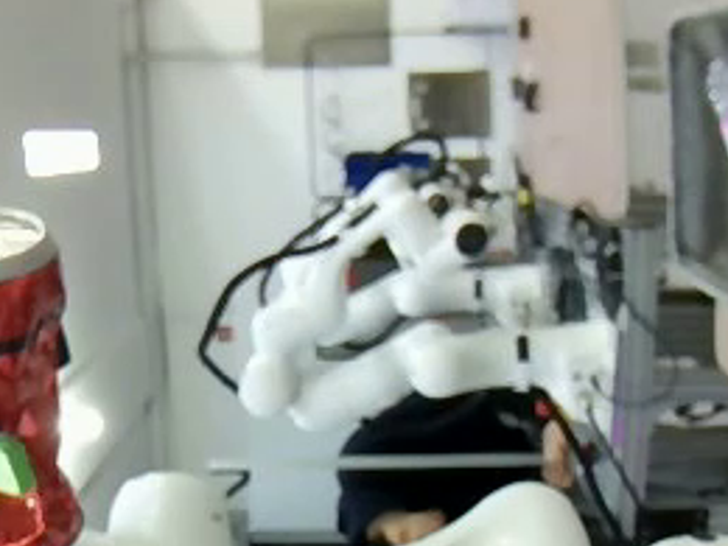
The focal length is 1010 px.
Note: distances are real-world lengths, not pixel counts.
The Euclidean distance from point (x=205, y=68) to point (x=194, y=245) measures 101 centimeters.
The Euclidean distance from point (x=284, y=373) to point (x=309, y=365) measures 6 centimeters.
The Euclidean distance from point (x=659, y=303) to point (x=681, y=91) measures 111 centimeters.
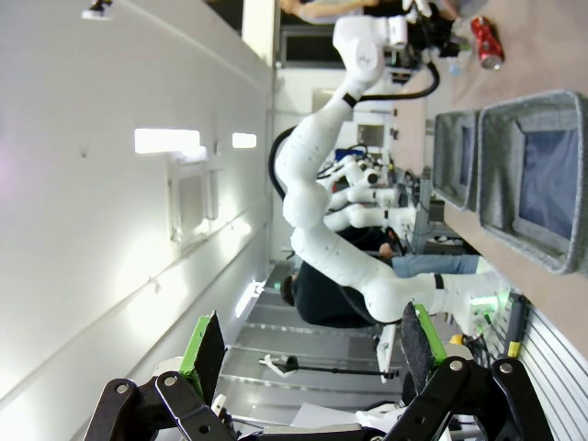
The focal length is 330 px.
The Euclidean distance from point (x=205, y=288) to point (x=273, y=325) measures 168 centimeters.
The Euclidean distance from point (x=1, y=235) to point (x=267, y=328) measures 389 centimeters.
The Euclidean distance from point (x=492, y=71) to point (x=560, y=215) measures 40 centimeters.
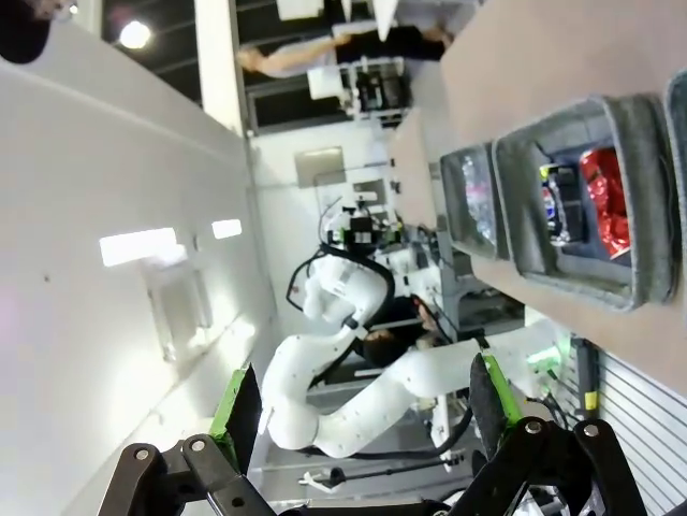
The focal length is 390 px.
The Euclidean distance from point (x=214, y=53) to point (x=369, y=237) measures 511 centimeters.
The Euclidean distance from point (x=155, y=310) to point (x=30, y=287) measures 116 centimeters.
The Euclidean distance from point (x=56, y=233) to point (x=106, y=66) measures 139 centimeters.
